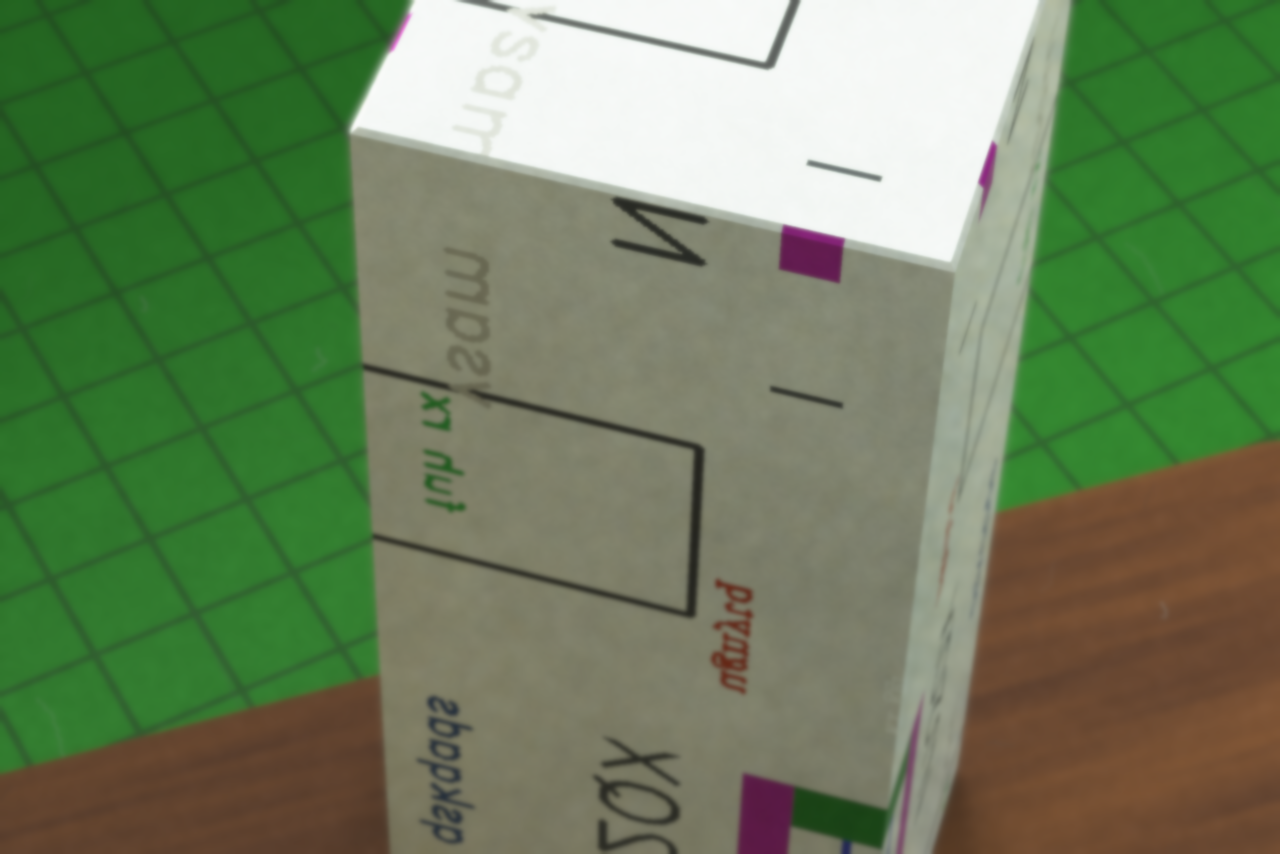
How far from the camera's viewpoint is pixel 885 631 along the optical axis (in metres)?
0.482

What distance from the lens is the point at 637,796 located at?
52.8cm

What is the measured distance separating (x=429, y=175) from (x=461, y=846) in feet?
0.473

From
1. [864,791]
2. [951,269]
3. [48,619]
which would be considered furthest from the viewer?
[48,619]

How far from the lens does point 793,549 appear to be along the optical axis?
18.70 inches

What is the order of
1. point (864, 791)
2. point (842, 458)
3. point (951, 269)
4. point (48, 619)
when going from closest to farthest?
point (951, 269) < point (842, 458) < point (864, 791) < point (48, 619)

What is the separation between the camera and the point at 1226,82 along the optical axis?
2.449 feet

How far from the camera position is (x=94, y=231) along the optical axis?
2.339 ft

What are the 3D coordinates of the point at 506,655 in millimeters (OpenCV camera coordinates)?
(-19, 32, 511)

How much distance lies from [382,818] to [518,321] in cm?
18.6

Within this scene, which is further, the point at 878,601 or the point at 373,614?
the point at 373,614

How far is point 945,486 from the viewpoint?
482mm

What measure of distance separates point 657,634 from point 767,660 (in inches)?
0.61

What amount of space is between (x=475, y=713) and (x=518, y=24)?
116mm

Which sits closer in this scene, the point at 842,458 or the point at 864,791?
the point at 842,458

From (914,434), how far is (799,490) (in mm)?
21

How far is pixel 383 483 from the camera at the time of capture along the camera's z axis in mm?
490

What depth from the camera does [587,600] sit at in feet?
1.629

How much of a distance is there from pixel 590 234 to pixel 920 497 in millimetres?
56

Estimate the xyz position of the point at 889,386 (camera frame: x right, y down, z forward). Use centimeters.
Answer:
(3.1, -0.5, 44.6)

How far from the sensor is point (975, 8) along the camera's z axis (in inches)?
17.96

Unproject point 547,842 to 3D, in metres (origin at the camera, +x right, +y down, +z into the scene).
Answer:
(-0.014, 0.062, 0.544)

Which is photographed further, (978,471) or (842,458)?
(978,471)
